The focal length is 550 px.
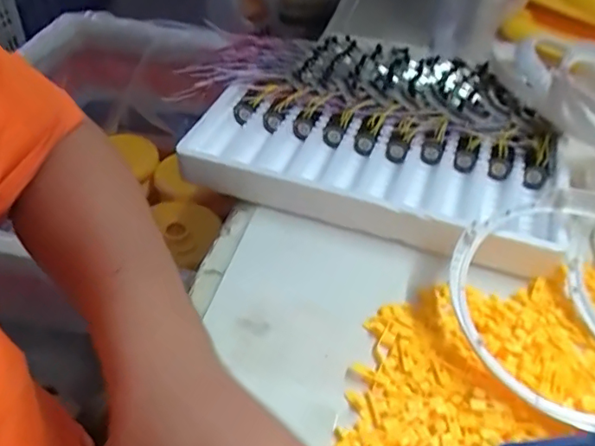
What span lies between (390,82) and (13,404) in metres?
0.444

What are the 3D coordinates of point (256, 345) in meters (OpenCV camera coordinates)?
(-0.030, 0.090, 0.408)

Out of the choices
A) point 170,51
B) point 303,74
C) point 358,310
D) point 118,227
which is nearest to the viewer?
point 118,227

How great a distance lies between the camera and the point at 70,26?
1.102m

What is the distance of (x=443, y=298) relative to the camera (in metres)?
0.436

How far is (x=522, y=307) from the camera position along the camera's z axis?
0.430m

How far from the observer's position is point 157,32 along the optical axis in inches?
42.66

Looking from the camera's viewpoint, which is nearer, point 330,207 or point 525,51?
point 330,207

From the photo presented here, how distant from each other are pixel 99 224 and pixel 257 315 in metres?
0.153

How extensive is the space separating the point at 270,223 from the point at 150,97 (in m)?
0.733

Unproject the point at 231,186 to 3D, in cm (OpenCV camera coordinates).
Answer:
(-6.0, -3.3, 50.0)

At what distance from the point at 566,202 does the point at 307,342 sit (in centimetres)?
23.1

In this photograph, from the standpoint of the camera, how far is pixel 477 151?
527 millimetres

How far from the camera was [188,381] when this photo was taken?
0.239 m

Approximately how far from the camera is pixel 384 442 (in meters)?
0.347

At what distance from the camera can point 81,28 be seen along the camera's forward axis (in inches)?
43.59

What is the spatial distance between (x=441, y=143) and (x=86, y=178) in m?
0.341

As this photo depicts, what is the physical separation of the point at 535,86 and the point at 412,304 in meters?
0.253

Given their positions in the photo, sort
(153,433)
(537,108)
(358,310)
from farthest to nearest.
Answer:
(537,108)
(358,310)
(153,433)

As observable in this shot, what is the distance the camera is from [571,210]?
44.0 centimetres

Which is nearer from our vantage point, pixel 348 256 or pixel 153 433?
pixel 153 433

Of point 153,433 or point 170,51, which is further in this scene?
point 170,51

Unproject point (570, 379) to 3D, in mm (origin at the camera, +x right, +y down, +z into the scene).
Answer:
(187, 107, 378)
